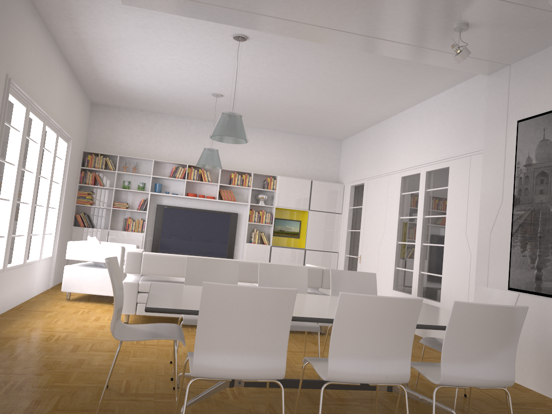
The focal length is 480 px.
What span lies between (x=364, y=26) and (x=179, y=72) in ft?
11.2

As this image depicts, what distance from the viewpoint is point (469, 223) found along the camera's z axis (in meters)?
5.93

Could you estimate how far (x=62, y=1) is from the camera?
522cm

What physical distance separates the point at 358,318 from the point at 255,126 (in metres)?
8.11

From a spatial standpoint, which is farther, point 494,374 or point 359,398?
point 359,398

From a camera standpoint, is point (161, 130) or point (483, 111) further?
point (161, 130)

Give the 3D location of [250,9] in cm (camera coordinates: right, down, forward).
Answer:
(-25, -180, 459)

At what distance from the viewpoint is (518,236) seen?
4.85 m

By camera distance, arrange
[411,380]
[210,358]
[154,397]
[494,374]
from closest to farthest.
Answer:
[210,358] < [494,374] < [154,397] < [411,380]

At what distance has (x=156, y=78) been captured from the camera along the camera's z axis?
25.0 ft

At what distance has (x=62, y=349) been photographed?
427cm

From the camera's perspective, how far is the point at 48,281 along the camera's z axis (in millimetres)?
7626

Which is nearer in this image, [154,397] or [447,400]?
[154,397]

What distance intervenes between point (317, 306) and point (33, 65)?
4.48m

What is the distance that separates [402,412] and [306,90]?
513 cm

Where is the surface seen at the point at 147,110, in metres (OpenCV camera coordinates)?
(-2.62, -1.77, 9.73)

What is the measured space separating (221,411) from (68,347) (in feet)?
6.36

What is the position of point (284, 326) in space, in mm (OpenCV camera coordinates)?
(42, 658, 2430)

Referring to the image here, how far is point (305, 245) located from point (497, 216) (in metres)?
5.21

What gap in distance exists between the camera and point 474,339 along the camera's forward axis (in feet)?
8.70

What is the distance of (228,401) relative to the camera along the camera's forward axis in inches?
132

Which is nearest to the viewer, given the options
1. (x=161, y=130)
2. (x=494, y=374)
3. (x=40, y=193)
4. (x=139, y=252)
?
(x=494, y=374)

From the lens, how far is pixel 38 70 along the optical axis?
5.79 m
